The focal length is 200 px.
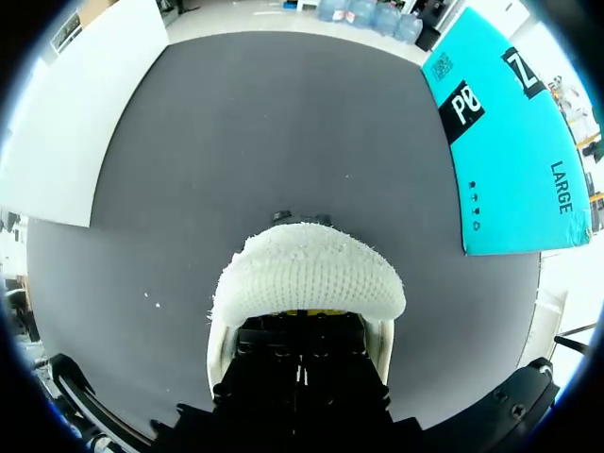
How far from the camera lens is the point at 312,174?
15.6 centimetres

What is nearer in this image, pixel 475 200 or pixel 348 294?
pixel 348 294

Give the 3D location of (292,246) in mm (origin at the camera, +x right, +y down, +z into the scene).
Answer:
(-4, 7, 61)

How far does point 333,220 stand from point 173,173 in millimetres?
142

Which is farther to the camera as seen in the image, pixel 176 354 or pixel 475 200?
pixel 475 200

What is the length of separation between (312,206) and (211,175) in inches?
3.36

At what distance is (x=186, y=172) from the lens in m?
0.145

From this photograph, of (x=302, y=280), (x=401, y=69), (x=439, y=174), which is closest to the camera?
(x=302, y=280)

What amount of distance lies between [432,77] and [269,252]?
0.315 meters

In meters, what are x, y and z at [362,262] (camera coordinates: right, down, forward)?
(0.019, 0.013, 0.060)

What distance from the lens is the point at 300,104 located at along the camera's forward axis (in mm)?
166

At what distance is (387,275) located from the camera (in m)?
0.061

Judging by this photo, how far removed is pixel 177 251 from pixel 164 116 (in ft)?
0.468

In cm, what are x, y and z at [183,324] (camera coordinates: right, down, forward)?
(-9.8, 8.3, 12.6)

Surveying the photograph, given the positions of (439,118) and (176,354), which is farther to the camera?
(439,118)

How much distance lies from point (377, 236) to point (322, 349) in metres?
0.107

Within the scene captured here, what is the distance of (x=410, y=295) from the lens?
15.0 centimetres

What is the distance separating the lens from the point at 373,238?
15.3 centimetres

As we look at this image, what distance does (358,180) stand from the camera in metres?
0.159

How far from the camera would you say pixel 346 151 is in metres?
0.163

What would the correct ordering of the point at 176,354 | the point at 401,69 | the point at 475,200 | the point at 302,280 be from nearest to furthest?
1. the point at 302,280
2. the point at 176,354
3. the point at 475,200
4. the point at 401,69

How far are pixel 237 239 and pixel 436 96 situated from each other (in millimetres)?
297

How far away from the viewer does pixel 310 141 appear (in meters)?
0.160
